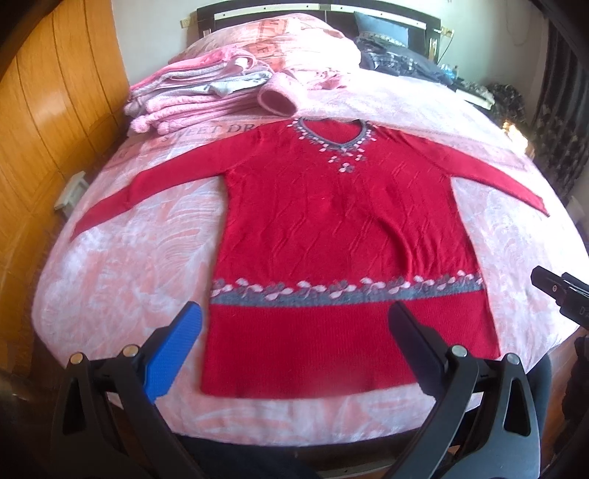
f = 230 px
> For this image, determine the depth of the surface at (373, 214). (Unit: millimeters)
roughly 328mm
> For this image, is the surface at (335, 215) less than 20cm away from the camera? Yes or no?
no
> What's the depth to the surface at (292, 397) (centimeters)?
roughly 19.7cm
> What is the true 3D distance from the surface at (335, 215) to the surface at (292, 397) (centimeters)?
roughly 25.1cm
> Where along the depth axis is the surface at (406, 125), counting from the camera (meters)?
roughly 0.537m
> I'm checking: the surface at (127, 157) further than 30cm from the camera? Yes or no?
yes
